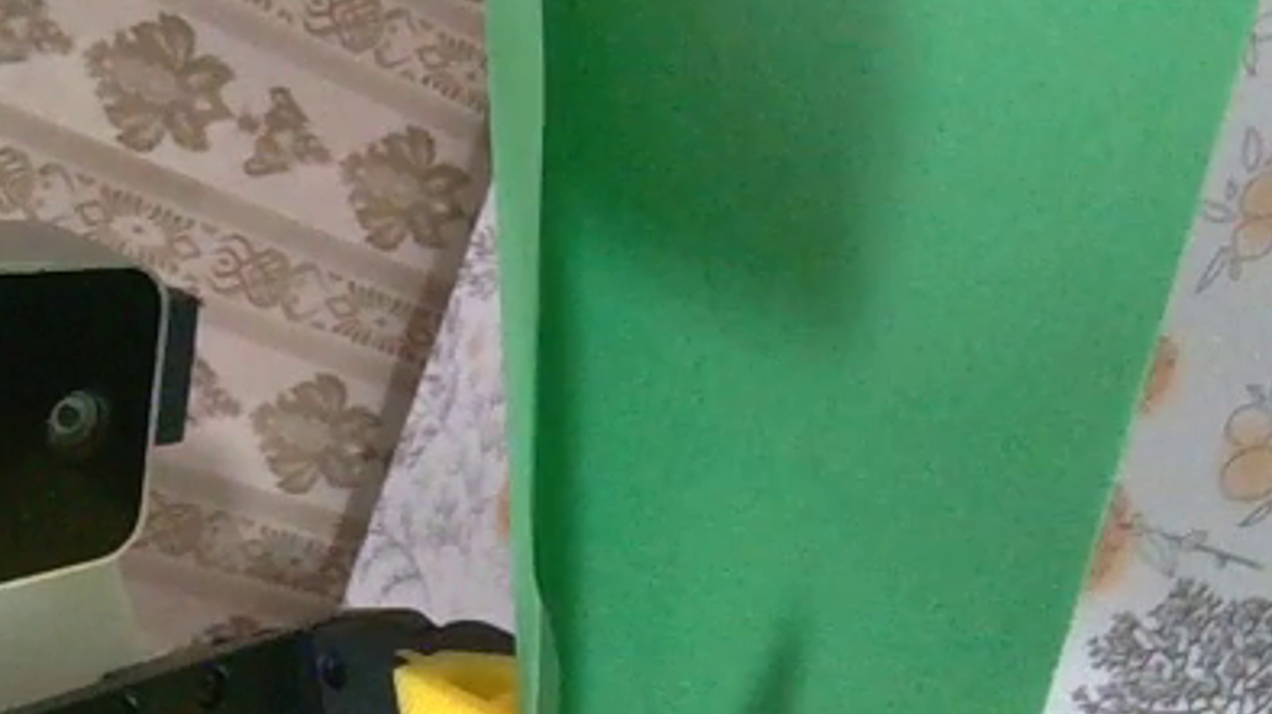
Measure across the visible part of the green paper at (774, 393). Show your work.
True size ~ 4.6 cm
Edge pixels: (504, 311), (1107, 494)
Apparent size = sqrt((1107 - 504)**2 + (494 - 311)**2) = 630 px
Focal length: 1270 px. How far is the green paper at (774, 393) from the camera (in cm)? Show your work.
Distance = focal length * true size / apparent size = 1270 * 4.6 / 630 = 9.3 cm
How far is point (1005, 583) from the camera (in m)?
0.095
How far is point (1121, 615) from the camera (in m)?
0.266
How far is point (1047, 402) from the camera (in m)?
0.090
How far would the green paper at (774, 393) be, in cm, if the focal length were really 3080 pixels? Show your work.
Distance = focal length * true size / apparent size = 3080 * 4.6 / 630 = 22.5 cm
